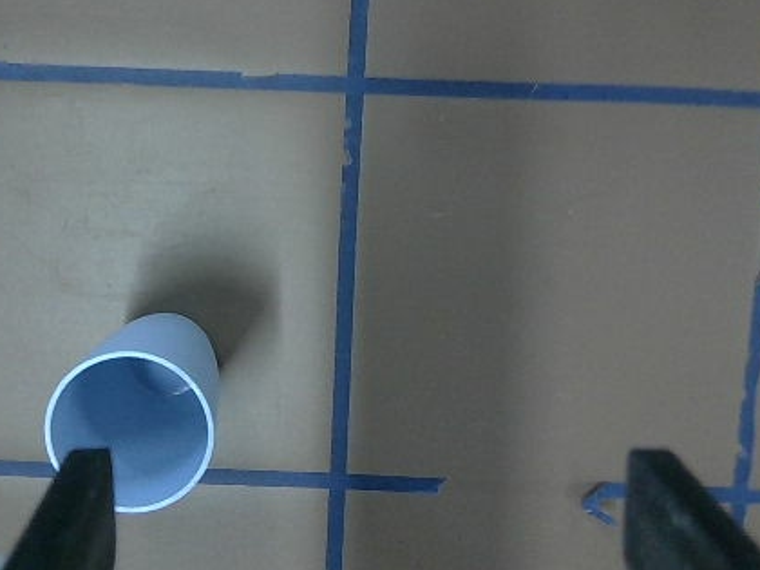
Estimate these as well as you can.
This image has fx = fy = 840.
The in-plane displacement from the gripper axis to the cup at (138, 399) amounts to 10.7 cm to the left and 11.2 cm down.
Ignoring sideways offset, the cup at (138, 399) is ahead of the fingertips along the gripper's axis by 31.2 cm.
